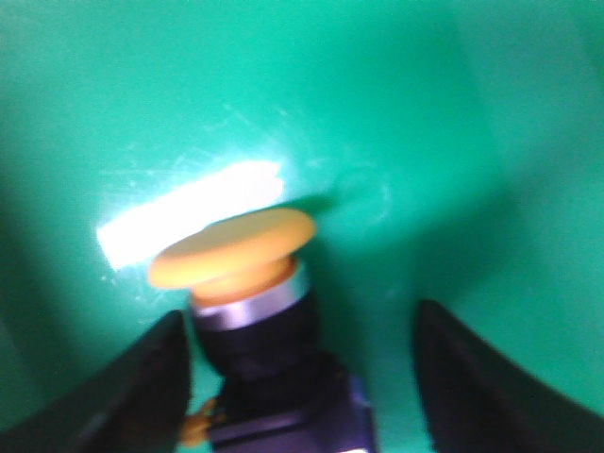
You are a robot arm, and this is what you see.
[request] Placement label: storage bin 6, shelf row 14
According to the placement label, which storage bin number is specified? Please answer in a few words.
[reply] Storage bin 6
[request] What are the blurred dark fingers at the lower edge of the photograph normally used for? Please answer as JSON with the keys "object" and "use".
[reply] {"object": "gripper fingers", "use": "grasping and holding items"}
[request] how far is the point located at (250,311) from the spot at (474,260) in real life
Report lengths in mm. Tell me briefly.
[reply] They're about 65 millimetres apart.
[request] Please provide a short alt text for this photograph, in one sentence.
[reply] A small dark object with an orange top is seen close up against a shiny green surface.
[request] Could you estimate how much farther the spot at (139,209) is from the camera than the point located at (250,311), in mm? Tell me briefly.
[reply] Close to 34 millimetres.
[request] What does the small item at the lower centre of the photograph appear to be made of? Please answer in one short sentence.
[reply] It appears to be made of smooth plastic.
